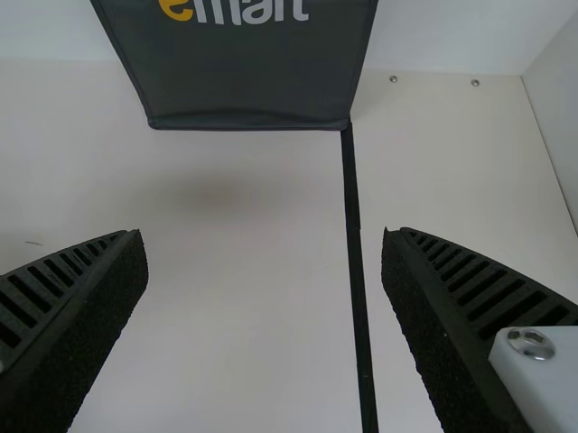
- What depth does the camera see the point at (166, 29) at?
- Around 372 millimeters.
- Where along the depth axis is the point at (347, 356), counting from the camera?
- Around 403 millimeters.
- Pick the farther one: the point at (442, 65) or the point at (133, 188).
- The point at (442, 65).
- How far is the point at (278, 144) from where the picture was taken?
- Around 522 millimeters.
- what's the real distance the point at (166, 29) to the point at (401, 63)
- Around 384 millimeters.
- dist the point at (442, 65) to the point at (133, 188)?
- Around 527 millimeters.
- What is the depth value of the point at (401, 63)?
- Around 584 millimeters.
